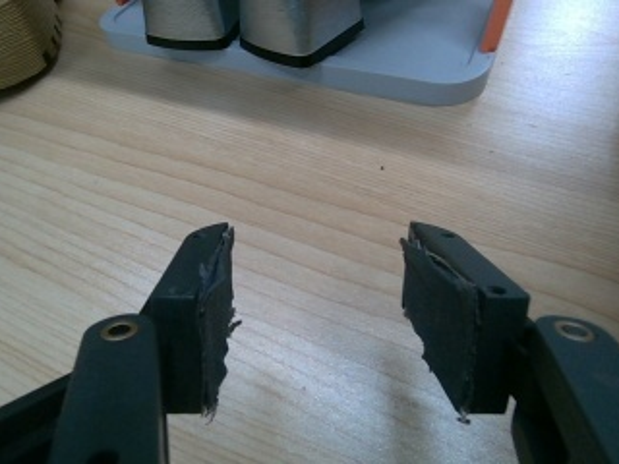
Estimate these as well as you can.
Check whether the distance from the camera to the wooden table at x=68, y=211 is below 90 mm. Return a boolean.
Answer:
False
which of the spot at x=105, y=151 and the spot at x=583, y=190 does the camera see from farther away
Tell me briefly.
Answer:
The spot at x=105, y=151 sits farther back.
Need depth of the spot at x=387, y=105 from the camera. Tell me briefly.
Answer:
205 mm.
